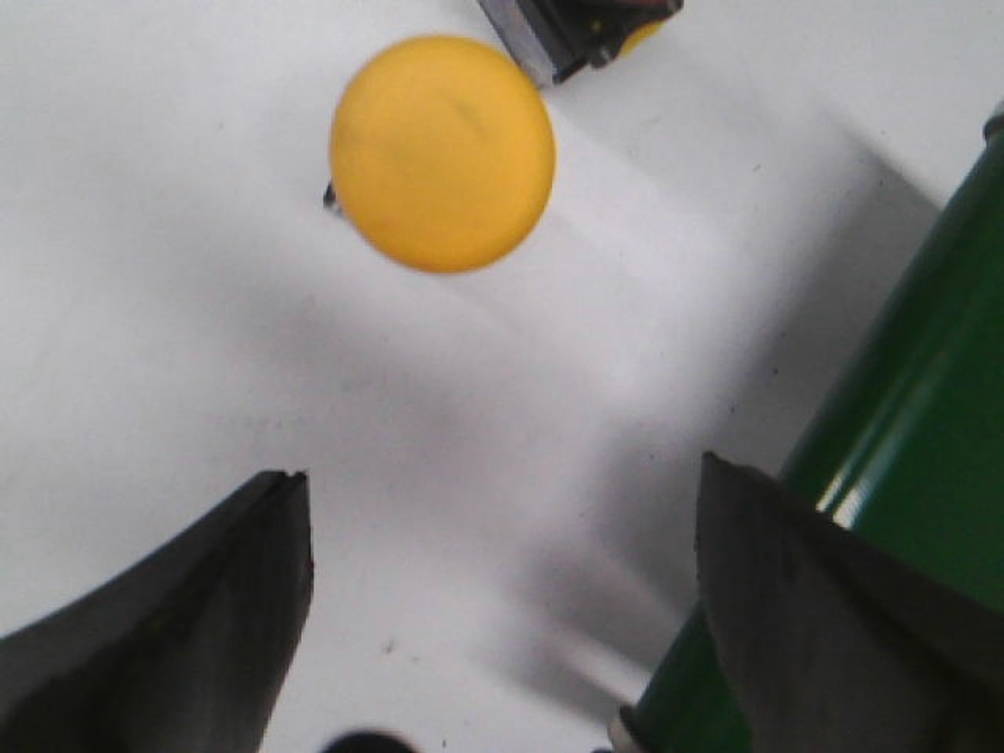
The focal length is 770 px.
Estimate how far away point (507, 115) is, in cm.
12.9
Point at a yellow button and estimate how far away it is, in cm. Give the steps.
Pixel: (441, 129)
Endpoints: (442, 36), (442, 270)
Apparent size = 270 - 36 = 234 px
True size ≈ 3.8 cm
Depth = focal length · true size / apparent size = 770 · 3.8 / 234 = 12.5 cm
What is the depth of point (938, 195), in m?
0.231
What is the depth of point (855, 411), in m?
0.162
